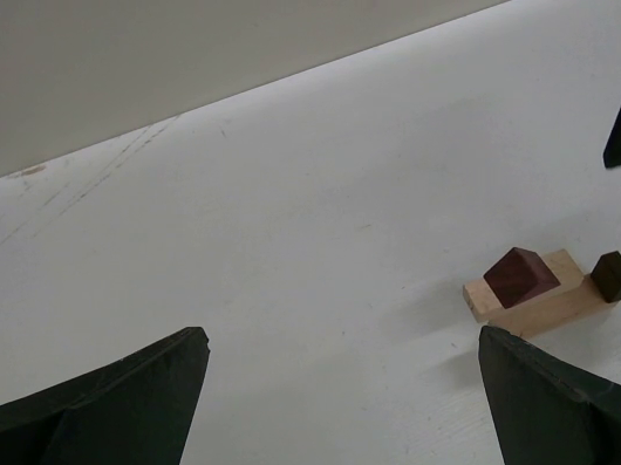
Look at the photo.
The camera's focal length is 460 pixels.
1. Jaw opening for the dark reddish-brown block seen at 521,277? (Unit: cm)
3.7
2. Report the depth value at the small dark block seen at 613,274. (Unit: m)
0.347
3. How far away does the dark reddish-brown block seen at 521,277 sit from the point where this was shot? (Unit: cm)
28.8
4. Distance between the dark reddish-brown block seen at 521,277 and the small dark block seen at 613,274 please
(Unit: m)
0.109
